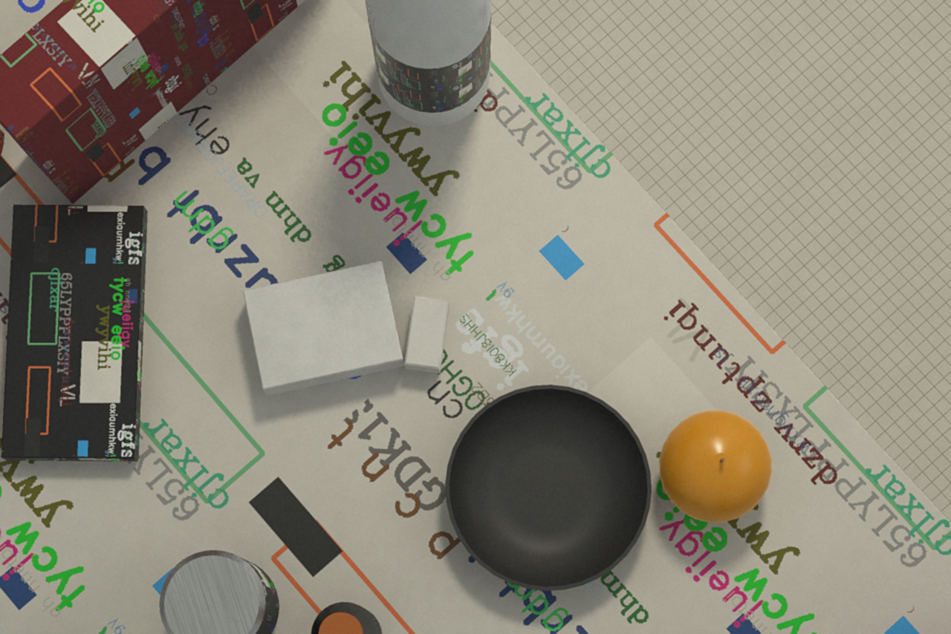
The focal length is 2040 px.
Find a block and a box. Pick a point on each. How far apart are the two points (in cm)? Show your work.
Block: at (426, 334), depth ≈ 153.8 cm
Box: at (75, 333), depth ≈ 154.3 cm
Difference across the image ≈ 26.6 cm
Depth difference = 154.3 - 153.8 = 0.5 cm
Straight-line distance = √(difference across the image² + depth difference²) = √(26.6² + 0.5²) = 26.6 cm
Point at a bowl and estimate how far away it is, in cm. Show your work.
Position in the image: (548, 488)
Edges: (456, 441), (640, 533)
Size in pixels = √((640 - 456)² + (533 - 441)²) = 206 px
Actual size ≈ 15.2 cm
Distance from the camera = focal length · actual size / size in pixels = 2040 · 15.2 / 206 = 150.5 cm
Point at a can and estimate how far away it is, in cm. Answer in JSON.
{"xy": [218, 596], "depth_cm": 142.1}
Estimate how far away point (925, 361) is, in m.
2.328
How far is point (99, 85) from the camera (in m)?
1.423
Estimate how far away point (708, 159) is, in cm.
236.8
